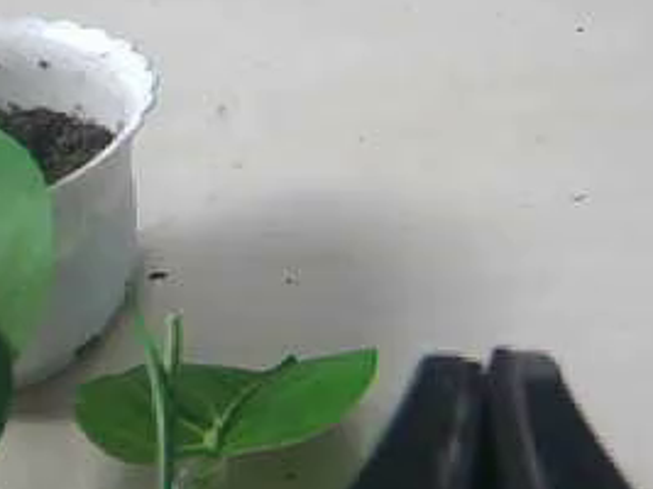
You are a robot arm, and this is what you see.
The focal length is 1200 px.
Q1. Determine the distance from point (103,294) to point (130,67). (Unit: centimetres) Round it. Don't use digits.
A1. Seven centimetres.

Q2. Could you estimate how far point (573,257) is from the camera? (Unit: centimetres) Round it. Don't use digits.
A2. Forty-two centimetres.

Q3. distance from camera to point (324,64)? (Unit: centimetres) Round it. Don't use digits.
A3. Fifty-five centimetres.

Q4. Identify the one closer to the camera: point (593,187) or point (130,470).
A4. Point (130,470).

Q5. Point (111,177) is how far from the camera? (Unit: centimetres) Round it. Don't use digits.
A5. Thirty-seven centimetres.

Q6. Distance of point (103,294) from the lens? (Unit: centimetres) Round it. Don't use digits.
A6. Forty centimetres.

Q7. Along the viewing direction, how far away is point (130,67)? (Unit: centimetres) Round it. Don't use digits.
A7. Forty centimetres.

